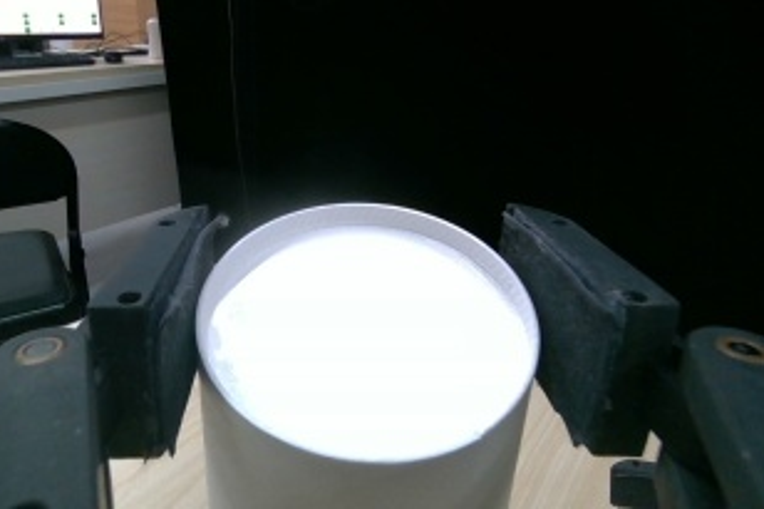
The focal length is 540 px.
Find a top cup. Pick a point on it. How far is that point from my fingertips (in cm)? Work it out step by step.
Where the fingertips would meet: pixel (351, 247), depth ≈ 11.4 cm
Top cup: pixel (368, 336), depth ≈ 8.3 cm
Ahead = object depth − fingertip depth = 8.3 − 11.4 = -3.1 cm
Right of the fingertips ≈ 0.0 cm
Down from the fingertips ≈ 1.2 cm
Total distance = √(ahead² + right² + down²) = √((-3.1)² + 0.0² + 1.2²) = 3.3 cm
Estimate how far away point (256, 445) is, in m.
0.07
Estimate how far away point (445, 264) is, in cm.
9.5
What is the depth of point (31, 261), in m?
1.09
